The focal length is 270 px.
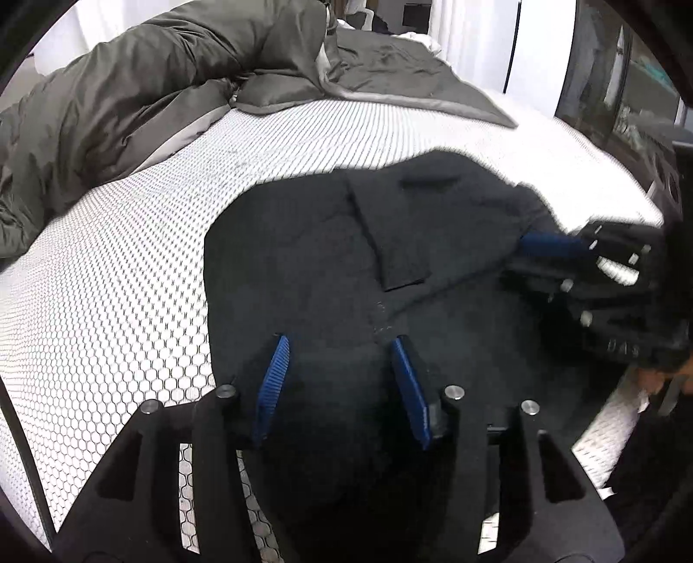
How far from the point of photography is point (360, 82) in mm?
536

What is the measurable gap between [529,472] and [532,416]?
0.026m

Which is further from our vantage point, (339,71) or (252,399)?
(339,71)

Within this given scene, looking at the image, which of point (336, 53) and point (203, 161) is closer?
point (203, 161)

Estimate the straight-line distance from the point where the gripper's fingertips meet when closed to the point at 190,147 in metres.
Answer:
0.480

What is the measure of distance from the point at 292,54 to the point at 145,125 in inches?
14.88

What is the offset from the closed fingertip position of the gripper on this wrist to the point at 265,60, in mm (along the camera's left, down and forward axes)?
(180, -573, 343)

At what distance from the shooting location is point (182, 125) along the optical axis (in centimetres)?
40.5

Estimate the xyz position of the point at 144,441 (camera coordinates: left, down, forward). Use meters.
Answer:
(0.056, 0.046, 0.051)

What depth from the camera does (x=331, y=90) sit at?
51.7cm

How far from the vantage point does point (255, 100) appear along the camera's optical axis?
0.481m

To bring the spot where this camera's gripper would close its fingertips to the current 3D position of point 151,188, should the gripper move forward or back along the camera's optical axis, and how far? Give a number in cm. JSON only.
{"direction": "forward", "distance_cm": 18.0}

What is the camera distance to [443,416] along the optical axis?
0.224ft

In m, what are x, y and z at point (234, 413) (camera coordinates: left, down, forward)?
(0.032, 0.041, 0.070)

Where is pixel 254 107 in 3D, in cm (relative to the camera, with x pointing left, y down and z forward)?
(18.8, -38.3, 48.2)

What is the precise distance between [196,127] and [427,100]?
50.5cm

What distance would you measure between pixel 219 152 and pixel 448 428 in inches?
17.47

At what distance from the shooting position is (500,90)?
1.398 metres

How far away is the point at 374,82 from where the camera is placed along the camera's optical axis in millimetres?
530

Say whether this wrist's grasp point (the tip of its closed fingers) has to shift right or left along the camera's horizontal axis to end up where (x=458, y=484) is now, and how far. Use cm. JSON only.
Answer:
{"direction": "right", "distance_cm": 2.6}

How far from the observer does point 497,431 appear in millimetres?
61

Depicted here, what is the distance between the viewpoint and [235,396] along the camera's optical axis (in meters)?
0.075

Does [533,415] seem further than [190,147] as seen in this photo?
No

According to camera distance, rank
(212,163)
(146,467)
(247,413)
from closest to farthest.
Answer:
(146,467), (247,413), (212,163)

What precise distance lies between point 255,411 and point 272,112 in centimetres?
58.0

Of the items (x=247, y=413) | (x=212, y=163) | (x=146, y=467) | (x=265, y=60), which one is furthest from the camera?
(x=265, y=60)
